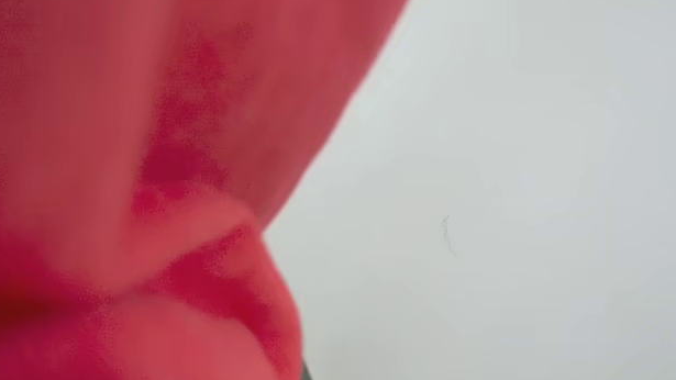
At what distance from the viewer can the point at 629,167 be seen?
0.408 meters

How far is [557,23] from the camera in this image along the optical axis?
16.60 inches

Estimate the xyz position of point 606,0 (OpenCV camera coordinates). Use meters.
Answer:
(0.176, -0.124, 0.411)

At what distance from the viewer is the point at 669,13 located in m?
0.398

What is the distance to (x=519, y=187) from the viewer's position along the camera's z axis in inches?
16.93

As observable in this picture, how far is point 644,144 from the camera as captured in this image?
0.404 meters

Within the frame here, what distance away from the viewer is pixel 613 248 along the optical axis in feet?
1.351

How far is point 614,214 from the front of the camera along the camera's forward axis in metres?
0.411

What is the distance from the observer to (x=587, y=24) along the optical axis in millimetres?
416

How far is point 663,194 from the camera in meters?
0.402

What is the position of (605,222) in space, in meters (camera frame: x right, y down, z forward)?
(0.188, 0.025, 0.413)
